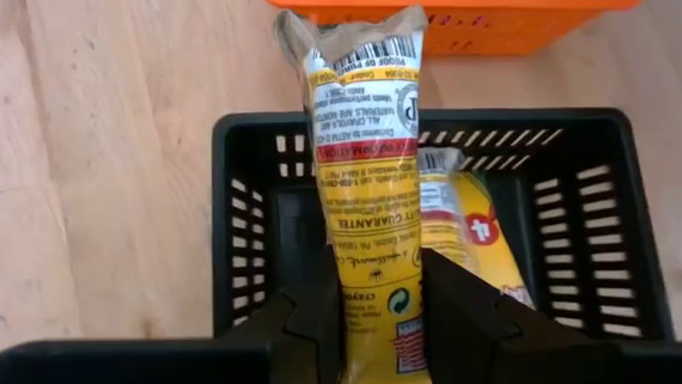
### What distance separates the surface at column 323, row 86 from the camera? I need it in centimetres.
About 8.2 cm

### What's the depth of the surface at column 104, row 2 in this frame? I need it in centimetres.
About 19.1 cm

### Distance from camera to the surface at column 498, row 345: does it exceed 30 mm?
Yes

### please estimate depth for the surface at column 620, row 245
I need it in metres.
About 0.147 m

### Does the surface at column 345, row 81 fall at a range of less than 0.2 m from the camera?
Yes

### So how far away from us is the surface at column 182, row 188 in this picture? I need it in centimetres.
About 17.9 cm

